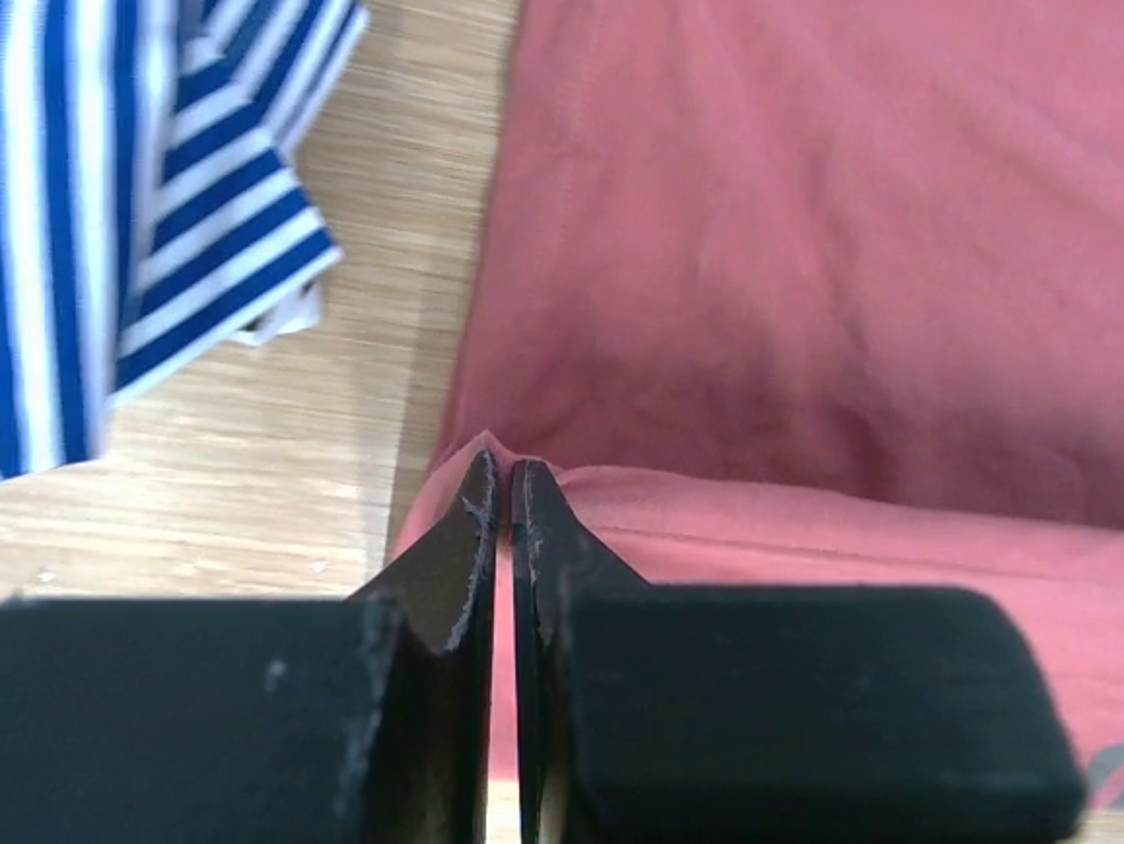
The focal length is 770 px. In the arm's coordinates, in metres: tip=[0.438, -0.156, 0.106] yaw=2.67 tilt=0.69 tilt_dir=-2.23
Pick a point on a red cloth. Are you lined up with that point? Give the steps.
Red cloth: pixel (819, 232)
Going straight down, the gripper lands at: (473, 388)
Offset right in the image ≈ 0.107 m
Offset up in the image ≈ 0.046 m
Image right, in the arm's axes = (cos(yaw), sin(yaw)) = (cos(2.67), sin(2.67)) = (-0.891, 0.454)
Image up, in the arm's axes = (-sin(yaw), cos(yaw)) = (-0.454, -0.891)
Move = offset right × image right + offset up × image up = 0.107 × (-0.891, 0.454) + 0.046 × (-0.454, -0.891) = (-0.116, 0.008) m
New position = tip + move = (0.438, -0.156) + (-0.116, 0.008) = (0.322, -0.148) m
Distance to move = √((-0.116)² + 0.008²) = 0.116 m
Lined up (within 0.02 m)? 0.116 ≥ 0.02, so no
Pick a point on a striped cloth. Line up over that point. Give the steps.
Striped cloth: pixel (222, 240)
Going straight down, the gripper lands at: (473, 388)
Offset right in the image ≈ -0.056 m
Offset up in the image ≈ 0.046 m
Image right, in the arm's axes = (cos(yaw), sin(yaw)) = (cos(2.67), sin(2.67)) = (-0.891, 0.454)
Image up, in the arm's axes = (-sin(yaw), cos(yaw)) = (-0.454, -0.891)
Move = offset right × image right + offset up × image up = -0.056 × (-0.891, 0.454) + 0.046 × (-0.454, -0.891) = (0.029, -0.066) m
New position = tip + move = (0.438, -0.156) + (0.029, -0.066) = (0.467, -0.222) m
Distance to move = √(0.029² + (-0.066)²) = 0.072 m
Lined up to begin with (within 0.02 m)? 0.072 ≥ 0.02, so no
